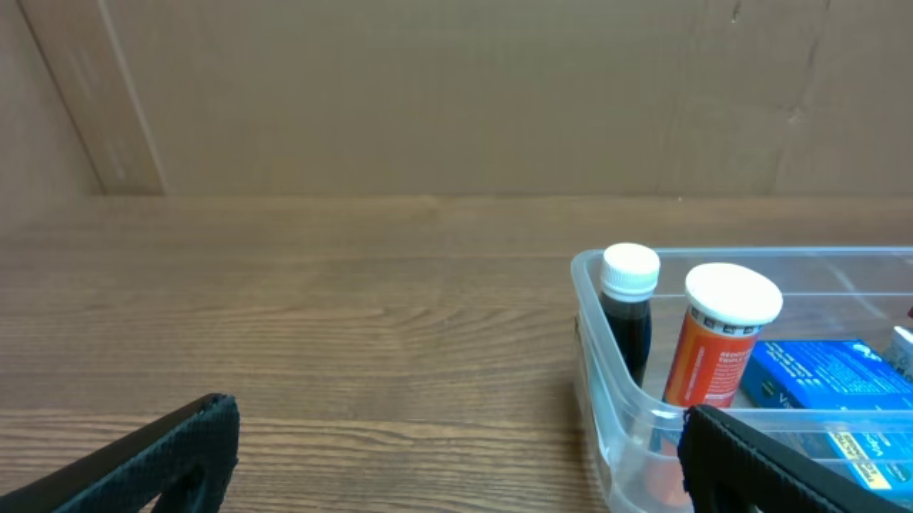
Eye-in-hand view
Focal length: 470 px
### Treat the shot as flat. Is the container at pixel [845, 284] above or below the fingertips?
Above.

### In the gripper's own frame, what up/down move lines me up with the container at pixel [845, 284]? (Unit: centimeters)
Down by 7.1 cm.

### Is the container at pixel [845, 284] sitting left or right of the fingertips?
Right.

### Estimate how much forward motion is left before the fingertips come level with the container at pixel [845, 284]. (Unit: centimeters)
Approx. 18.3 cm.

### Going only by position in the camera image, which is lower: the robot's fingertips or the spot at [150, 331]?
The robot's fingertips.

